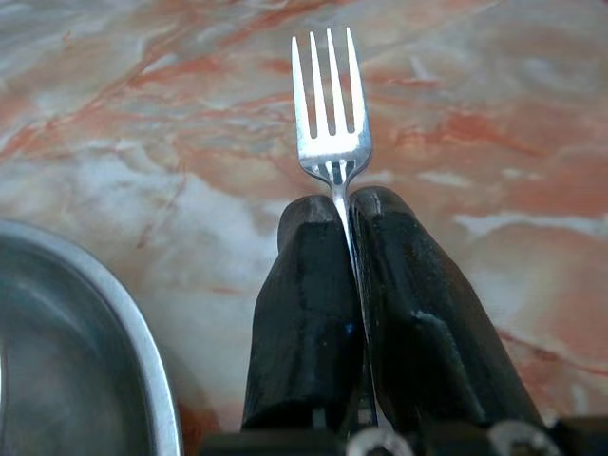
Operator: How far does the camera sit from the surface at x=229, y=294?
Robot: 14.4 cm
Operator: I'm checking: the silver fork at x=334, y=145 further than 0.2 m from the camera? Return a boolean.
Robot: False
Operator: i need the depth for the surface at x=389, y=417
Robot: 7.0 cm
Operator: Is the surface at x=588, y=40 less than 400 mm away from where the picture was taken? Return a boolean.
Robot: True
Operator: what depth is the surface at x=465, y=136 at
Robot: 20.3 cm
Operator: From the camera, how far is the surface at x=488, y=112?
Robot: 21.7 cm
